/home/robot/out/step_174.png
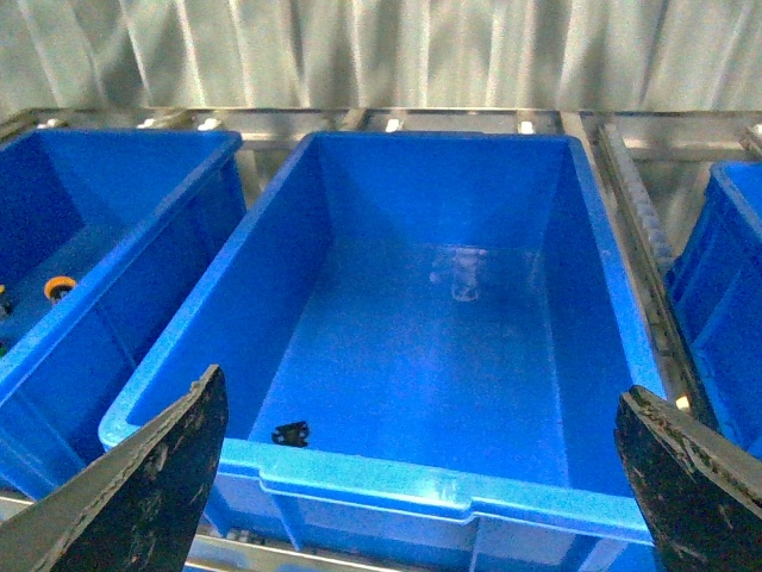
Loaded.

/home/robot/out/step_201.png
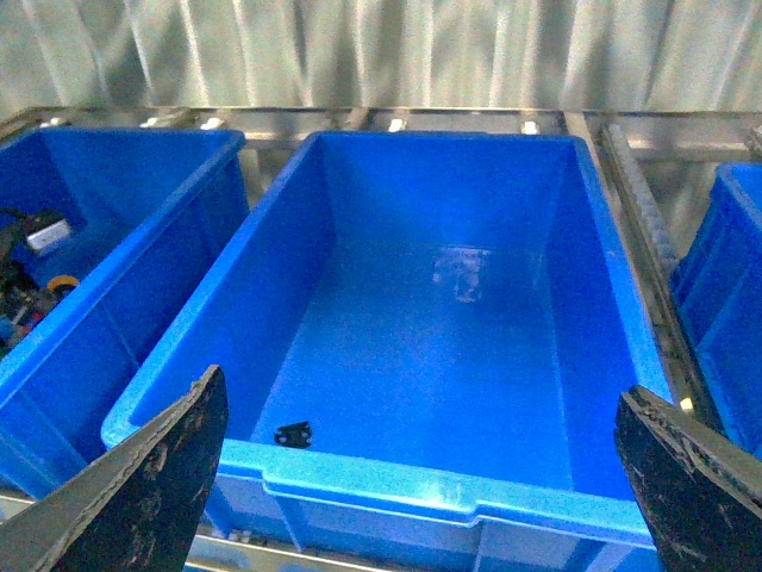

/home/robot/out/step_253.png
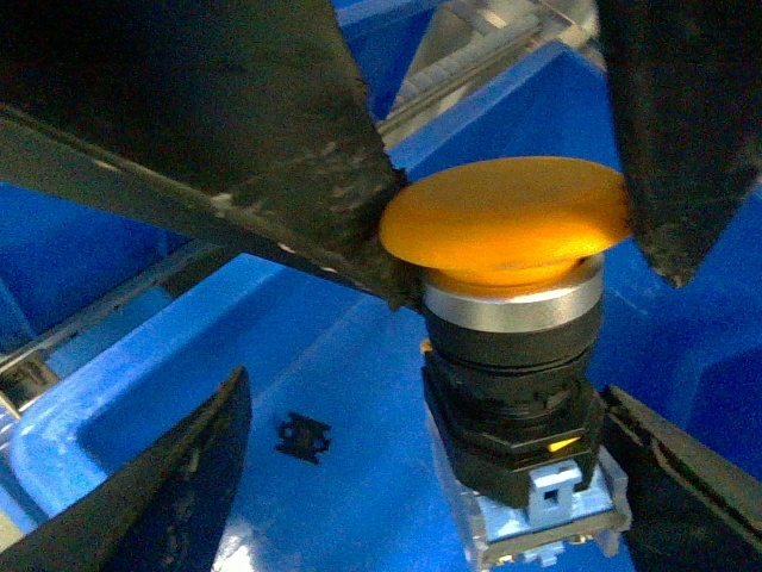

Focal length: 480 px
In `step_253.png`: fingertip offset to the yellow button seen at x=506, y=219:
right by 1 centimetre; up by 5 centimetres; back by 2 centimetres
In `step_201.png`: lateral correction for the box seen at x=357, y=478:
left by 2 centimetres
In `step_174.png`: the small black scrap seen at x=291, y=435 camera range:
48 centimetres
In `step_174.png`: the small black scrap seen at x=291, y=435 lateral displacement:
left by 10 centimetres
